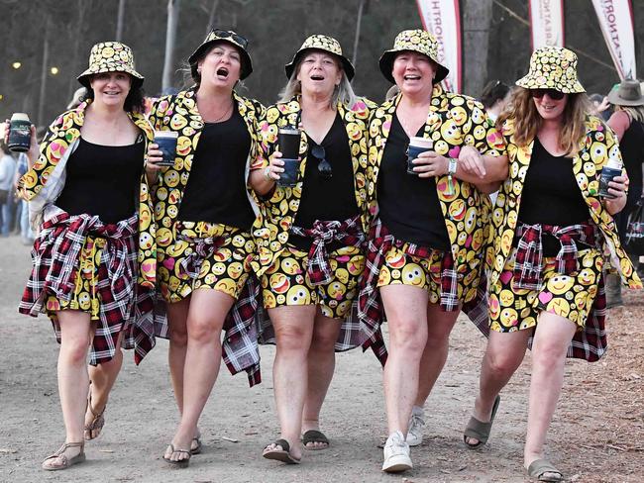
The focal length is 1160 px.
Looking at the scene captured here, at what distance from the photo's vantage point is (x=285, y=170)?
221 inches

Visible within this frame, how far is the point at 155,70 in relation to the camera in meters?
55.1

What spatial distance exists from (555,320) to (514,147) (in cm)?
93

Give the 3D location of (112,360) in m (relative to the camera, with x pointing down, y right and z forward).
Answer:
(0.65, -1.15, 6.34)

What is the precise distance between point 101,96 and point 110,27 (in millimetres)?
51185

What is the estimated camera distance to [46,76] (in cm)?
5444

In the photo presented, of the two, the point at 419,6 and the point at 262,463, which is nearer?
the point at 262,463

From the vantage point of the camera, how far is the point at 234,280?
235 inches

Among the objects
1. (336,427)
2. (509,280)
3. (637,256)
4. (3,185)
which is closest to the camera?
(509,280)

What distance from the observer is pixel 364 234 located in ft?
20.2

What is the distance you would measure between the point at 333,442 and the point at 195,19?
49917mm

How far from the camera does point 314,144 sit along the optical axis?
603 cm

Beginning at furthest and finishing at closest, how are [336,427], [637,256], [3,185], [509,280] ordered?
[3,185]
[637,256]
[336,427]
[509,280]

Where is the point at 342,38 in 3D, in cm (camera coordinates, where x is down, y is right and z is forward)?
(-890, 89, 5062)

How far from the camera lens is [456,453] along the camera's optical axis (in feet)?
20.4

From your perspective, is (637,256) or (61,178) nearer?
(61,178)

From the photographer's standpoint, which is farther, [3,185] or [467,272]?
[3,185]

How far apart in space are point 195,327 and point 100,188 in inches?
34.0

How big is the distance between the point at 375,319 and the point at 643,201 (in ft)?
21.3

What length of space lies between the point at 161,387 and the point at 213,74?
9.17 feet

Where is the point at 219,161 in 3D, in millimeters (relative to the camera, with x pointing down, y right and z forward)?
(-418, -538, 6070)

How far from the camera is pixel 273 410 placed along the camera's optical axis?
24.2ft

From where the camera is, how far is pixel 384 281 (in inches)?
234
